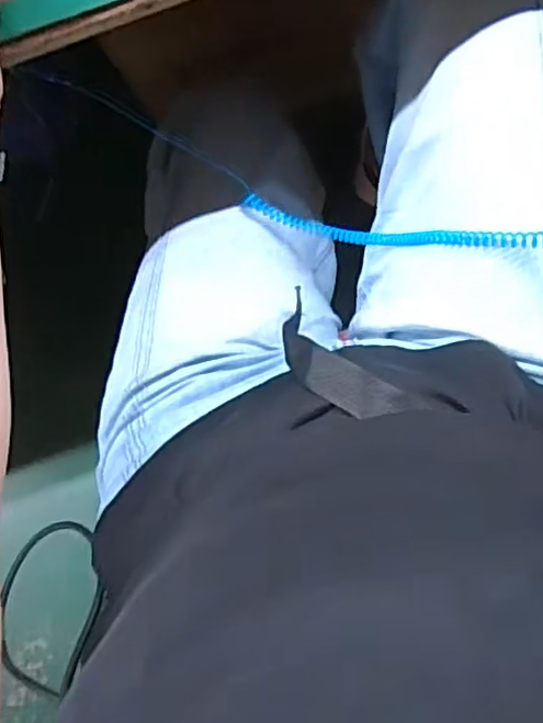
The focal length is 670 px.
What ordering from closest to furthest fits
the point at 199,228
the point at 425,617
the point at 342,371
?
the point at 425,617
the point at 342,371
the point at 199,228

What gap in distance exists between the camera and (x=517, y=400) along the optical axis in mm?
371

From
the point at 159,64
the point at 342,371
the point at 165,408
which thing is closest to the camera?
the point at 342,371

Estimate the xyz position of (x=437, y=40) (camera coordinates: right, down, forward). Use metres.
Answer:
(0.118, -0.228, 0.456)

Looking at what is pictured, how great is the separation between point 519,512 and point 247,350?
11.73 inches

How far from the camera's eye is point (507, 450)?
283 mm

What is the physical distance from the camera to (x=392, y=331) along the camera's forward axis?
50.2 centimetres

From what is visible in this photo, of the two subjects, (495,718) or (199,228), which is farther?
(199,228)

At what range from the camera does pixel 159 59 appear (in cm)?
86.3

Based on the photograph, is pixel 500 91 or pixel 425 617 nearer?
pixel 425 617

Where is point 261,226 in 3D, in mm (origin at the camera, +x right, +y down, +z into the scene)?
(-7, -114, 559)

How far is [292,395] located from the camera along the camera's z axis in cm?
38.7

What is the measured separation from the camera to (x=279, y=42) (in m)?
0.875

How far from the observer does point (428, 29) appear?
0.458 metres

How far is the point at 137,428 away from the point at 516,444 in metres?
0.278

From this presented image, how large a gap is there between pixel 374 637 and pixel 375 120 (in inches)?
19.85

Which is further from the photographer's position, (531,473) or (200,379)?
(200,379)

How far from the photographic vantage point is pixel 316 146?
0.940 meters

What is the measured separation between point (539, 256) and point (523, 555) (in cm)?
27.8

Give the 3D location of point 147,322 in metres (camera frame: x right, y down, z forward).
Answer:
(-0.094, -0.031, 0.526)

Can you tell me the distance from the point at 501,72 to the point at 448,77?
38mm

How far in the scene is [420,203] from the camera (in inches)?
19.51

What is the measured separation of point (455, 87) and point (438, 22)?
0.152ft
